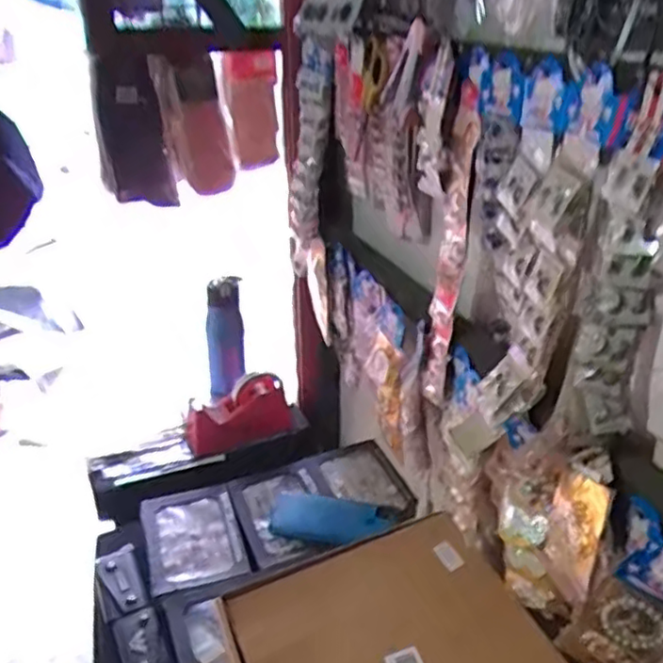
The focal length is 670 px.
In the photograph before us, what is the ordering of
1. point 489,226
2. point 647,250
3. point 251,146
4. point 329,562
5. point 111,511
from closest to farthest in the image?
1. point 647,250
2. point 489,226
3. point 329,562
4. point 111,511
5. point 251,146

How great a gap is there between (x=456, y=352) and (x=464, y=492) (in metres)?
0.133

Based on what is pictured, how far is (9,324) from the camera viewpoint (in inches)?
70.76

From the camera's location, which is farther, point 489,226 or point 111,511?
point 111,511

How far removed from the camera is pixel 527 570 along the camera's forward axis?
56.6cm

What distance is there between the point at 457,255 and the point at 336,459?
0.479 meters

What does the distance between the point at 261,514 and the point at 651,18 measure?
0.726m

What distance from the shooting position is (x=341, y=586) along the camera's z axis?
0.659 metres

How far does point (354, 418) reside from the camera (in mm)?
996

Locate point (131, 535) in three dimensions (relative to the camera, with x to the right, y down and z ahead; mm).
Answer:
(-267, 272, 894)

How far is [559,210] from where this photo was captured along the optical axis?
45.5 cm

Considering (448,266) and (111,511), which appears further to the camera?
(111,511)

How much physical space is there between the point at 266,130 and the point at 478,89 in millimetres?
684

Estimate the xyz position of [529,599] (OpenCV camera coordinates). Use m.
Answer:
(0.178, 0.241, 0.603)

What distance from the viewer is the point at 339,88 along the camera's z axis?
772 mm

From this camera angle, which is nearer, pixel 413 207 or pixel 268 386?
pixel 413 207

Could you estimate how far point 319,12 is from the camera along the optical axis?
78.6 centimetres

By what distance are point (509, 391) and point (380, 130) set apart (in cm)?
33.6

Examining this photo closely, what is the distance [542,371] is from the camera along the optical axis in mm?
508

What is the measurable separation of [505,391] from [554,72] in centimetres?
23.5

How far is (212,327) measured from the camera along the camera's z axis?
1.129 meters

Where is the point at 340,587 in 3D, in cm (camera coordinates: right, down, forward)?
(0.9, 25.1, 65.9)

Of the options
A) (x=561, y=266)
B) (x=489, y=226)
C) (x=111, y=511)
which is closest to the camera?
(x=561, y=266)
